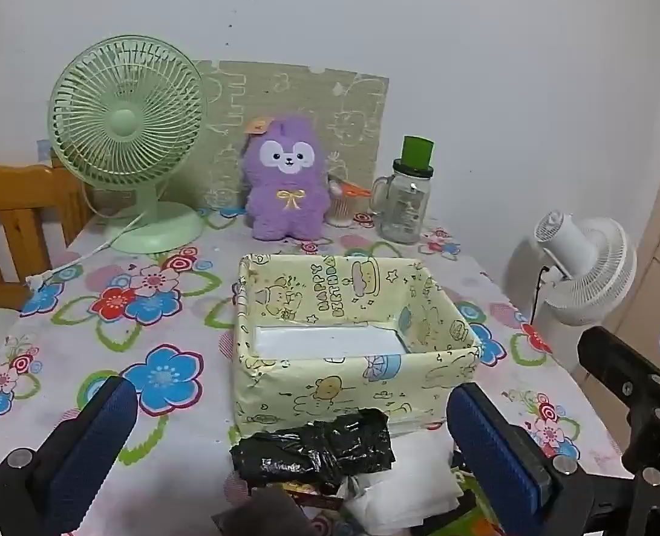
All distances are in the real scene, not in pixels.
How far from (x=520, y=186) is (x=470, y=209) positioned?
0.515 ft

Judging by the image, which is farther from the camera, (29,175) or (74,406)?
(29,175)

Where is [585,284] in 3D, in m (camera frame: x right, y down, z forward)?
(0.600, 0.035, 0.719)

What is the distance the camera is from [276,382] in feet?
0.796

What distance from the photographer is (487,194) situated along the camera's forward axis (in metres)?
0.818

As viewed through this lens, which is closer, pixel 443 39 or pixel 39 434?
pixel 39 434

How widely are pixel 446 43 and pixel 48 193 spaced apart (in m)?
0.837

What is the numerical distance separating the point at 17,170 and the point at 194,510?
2.291 ft

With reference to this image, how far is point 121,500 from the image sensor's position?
0.212 meters

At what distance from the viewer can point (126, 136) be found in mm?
388

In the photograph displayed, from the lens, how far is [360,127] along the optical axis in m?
0.683

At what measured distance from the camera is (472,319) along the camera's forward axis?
0.493m

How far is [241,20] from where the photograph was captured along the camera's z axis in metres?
0.531

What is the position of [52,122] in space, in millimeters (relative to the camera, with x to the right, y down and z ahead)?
(-351, -192, 352)

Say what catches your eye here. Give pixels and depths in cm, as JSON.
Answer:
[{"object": "crumpled black plastic bag", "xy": [317, 446], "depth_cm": 23.5}, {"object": "green desk fan", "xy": [126, 141], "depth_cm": 39.3}, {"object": "white floor fan", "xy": [583, 268], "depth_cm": 73.1}, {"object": "green lid", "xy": [417, 153], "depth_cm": 59.6}, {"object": "purple plush", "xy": [284, 180], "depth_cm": 58.5}, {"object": "yellow cartoon-print box", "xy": [350, 383], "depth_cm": 25.9}]

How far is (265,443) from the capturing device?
0.776ft

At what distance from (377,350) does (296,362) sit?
17.8cm

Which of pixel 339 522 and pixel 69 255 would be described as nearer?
pixel 339 522
